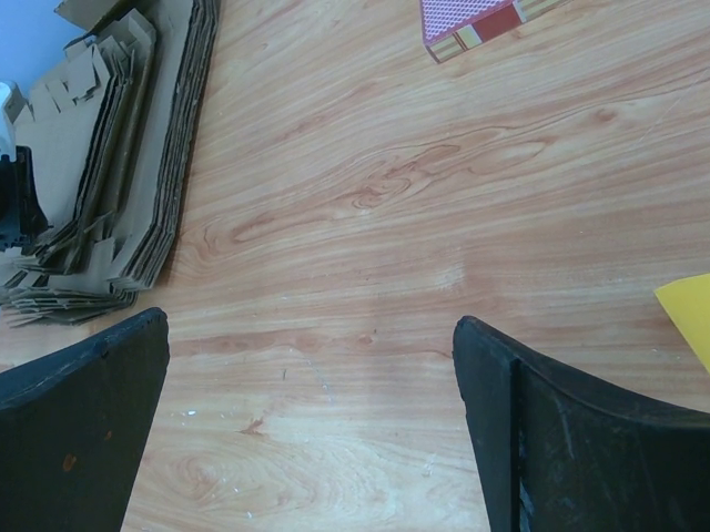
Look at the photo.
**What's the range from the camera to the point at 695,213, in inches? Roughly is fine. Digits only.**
9

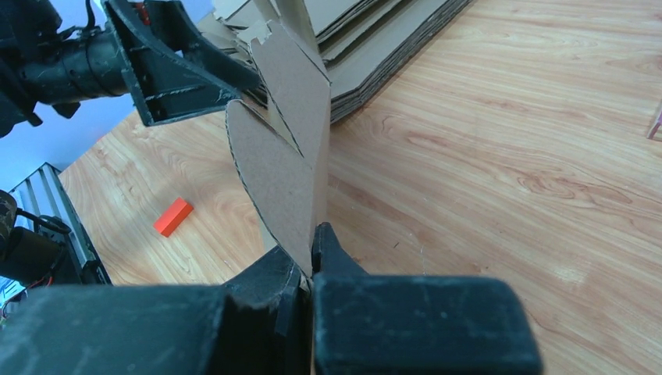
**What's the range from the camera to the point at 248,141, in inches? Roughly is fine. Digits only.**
4

